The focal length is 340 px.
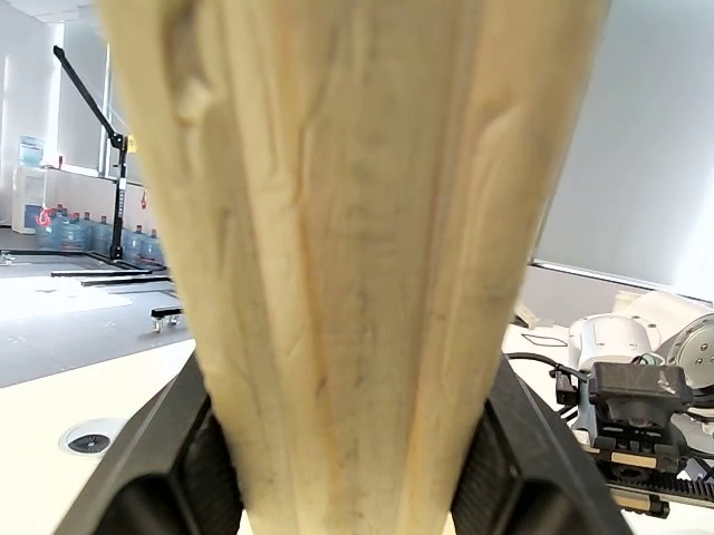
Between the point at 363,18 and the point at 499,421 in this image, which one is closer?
the point at 363,18

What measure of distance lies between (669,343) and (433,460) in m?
0.280

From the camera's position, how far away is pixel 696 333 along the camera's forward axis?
9.65 inches

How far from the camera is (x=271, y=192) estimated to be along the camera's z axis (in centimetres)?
4.3

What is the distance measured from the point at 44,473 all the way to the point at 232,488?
298 mm

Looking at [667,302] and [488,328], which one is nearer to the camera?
[488,328]

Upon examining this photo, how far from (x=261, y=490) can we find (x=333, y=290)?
0.148ft

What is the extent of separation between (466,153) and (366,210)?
1.4cm

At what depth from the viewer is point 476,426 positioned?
60 millimetres

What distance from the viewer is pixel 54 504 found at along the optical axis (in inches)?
8.97

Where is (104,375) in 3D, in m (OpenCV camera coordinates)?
(-0.288, 0.095, 0.388)

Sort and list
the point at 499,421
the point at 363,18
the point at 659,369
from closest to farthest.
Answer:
1. the point at 363,18
2. the point at 499,421
3. the point at 659,369

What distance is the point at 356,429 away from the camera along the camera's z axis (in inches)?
2.29

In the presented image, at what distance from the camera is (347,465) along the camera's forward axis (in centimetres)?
6.2

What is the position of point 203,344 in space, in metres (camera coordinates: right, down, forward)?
(-0.024, 0.008, 0.053)

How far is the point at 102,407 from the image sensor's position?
336 millimetres

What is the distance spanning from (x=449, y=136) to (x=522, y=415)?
0.047m

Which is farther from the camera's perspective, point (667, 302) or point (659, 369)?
point (667, 302)

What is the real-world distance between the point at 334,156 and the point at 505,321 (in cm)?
3.5

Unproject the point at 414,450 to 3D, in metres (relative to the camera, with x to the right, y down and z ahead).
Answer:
(0.010, 0.028, 0.060)

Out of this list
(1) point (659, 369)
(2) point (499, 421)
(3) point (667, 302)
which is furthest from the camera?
(3) point (667, 302)

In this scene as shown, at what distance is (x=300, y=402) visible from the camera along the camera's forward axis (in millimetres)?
56

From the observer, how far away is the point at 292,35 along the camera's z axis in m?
0.036
